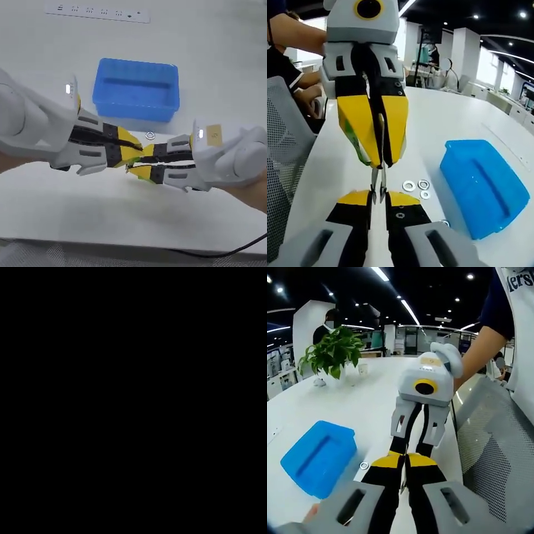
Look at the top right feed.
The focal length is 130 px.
From the viewpoint of this photo, the washers seen at (x=408, y=185) are 7.5 inches away.
Judging by eye, the spot at (x=306, y=95) is 29.5 inches from the camera.
From where the picture was taken, the spot at (x=477, y=94) is about 116.5 inches away.
The depth of the spot at (x=399, y=46) is 139.7 inches.
In this photo, of the spot at (x=366, y=205) and the spot at (x=282, y=135), the more distant one is the spot at (x=282, y=135).
